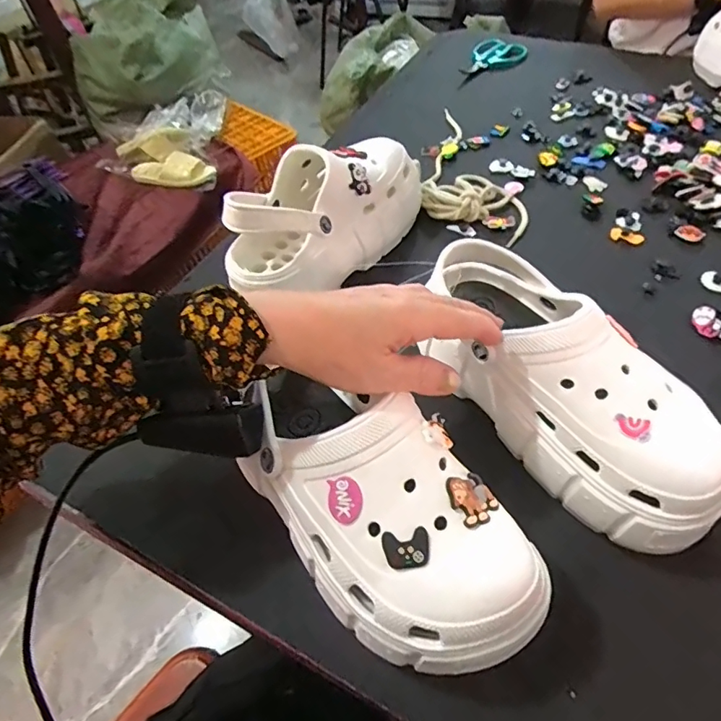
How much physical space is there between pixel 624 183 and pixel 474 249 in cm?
34.1

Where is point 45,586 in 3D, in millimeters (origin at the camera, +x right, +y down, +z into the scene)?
(-739, 529, 1162)

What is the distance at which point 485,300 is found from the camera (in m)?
0.413

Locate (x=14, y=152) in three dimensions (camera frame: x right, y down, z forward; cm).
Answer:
(-105.8, -63.8, 151.7)

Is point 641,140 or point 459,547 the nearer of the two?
point 459,547

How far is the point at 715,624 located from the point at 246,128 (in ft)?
5.599

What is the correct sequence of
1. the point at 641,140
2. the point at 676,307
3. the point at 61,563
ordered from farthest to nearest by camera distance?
the point at 61,563 → the point at 641,140 → the point at 676,307

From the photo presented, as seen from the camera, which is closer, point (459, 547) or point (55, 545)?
point (459, 547)

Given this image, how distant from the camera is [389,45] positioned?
3.759ft

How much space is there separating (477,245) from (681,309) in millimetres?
234

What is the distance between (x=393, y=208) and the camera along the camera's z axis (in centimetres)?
52.3

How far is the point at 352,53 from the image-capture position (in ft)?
3.825

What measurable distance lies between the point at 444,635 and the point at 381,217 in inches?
15.39

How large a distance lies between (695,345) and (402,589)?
34.4 cm

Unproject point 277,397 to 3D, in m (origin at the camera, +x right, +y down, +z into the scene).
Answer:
(-0.061, 0.027, 0.366)

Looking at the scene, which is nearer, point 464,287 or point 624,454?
point 624,454

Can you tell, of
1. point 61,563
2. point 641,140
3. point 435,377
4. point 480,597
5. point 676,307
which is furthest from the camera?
point 61,563

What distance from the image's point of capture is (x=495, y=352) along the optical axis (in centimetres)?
34.6

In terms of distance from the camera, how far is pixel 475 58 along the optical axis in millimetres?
813

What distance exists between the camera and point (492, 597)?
25.1 cm

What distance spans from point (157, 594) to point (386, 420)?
108.3 centimetres

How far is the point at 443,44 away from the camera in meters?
0.850

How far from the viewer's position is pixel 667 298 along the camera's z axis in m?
0.474
